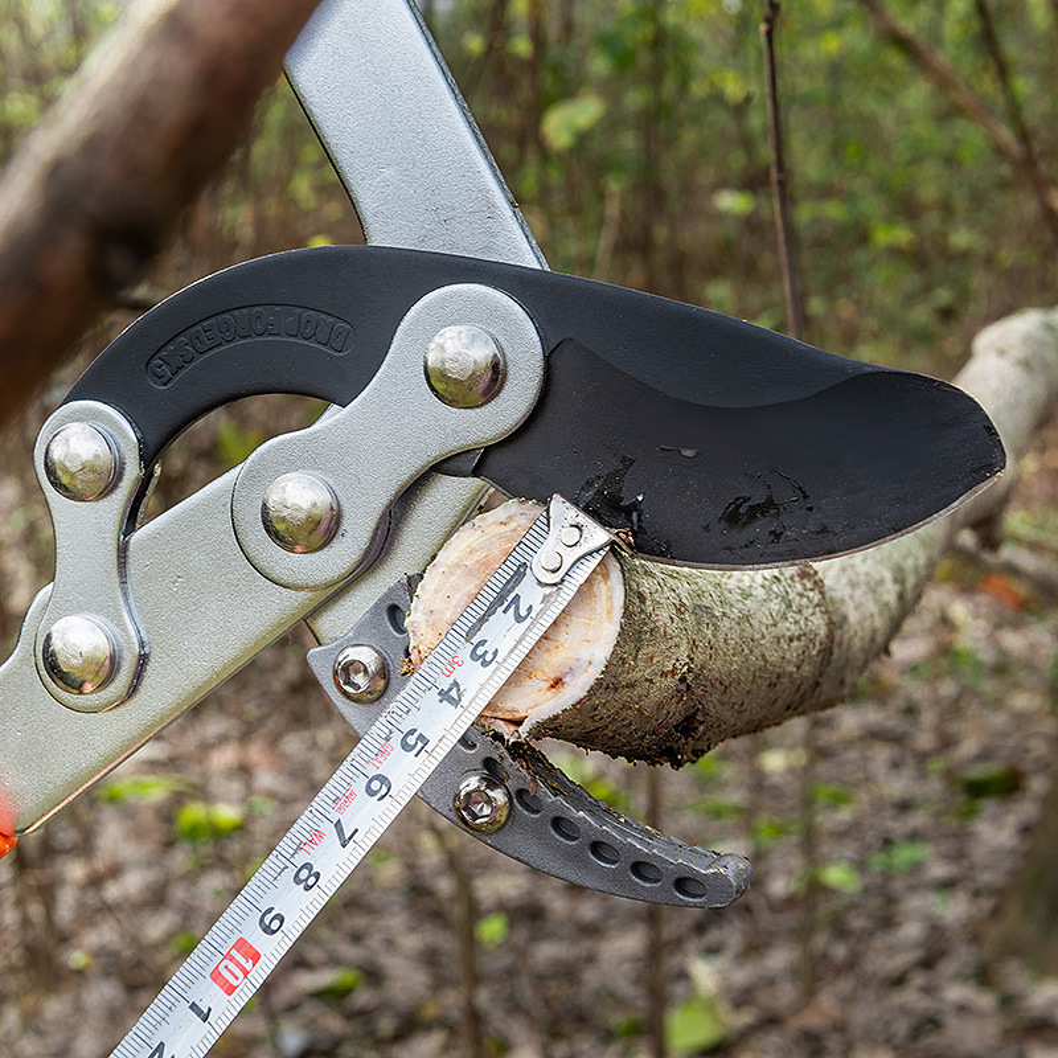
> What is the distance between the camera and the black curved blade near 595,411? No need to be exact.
293 millimetres
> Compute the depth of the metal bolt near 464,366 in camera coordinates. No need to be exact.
295 millimetres
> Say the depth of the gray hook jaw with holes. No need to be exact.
300 millimetres
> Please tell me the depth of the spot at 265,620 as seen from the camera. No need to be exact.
313 millimetres
